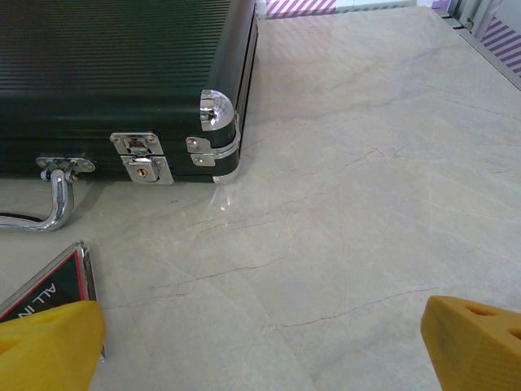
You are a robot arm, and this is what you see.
Q1. In the end effector's frame, what is the left/right and up/down move toward the black case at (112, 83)?
A1. Left by 82 millimetres, up by 51 millimetres.

Q2. How much approach distance remains between the fingertips and the black case?
A2. 118 millimetres.

